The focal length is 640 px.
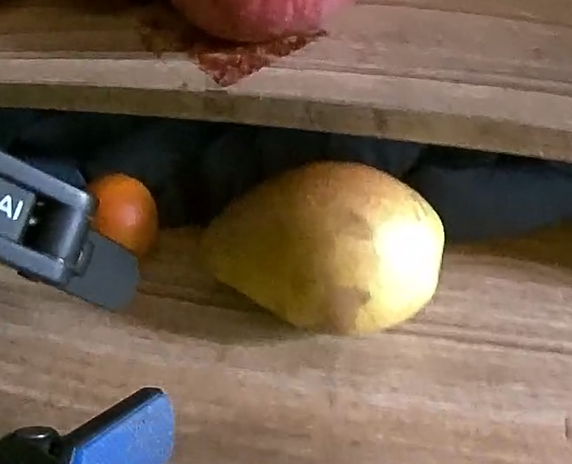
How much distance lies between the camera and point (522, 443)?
173mm

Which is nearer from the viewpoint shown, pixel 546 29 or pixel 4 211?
pixel 4 211

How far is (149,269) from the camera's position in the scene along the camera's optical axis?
235mm

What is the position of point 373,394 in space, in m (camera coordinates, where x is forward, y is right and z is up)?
(0.192, 0.026, -0.050)

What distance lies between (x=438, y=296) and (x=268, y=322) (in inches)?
2.28

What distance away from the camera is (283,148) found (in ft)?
0.68

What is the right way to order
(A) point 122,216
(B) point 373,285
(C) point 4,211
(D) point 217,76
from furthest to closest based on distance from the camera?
1. (A) point 122,216
2. (D) point 217,76
3. (B) point 373,285
4. (C) point 4,211

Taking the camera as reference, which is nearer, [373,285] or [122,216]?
[373,285]

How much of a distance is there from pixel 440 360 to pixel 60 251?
11.9 cm

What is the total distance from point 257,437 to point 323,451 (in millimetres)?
20

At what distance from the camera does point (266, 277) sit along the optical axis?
0.19 m

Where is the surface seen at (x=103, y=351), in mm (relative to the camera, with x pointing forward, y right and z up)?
(212, -63, -40)

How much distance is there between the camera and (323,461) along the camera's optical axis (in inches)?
7.04

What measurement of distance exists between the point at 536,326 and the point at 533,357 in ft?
0.04

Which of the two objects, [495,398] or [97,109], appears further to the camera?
[97,109]

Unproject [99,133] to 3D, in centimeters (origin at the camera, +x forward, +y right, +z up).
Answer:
(23.3, -7.0, 3.6)

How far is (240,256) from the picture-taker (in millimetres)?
194

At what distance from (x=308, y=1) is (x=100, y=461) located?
0.14m

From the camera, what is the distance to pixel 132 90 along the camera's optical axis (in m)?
0.20

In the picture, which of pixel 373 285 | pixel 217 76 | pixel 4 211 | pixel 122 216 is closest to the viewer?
pixel 4 211

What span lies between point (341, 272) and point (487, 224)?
0.229 ft

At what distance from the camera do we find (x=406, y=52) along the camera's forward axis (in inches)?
7.63

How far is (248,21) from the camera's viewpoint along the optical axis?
0.19 metres
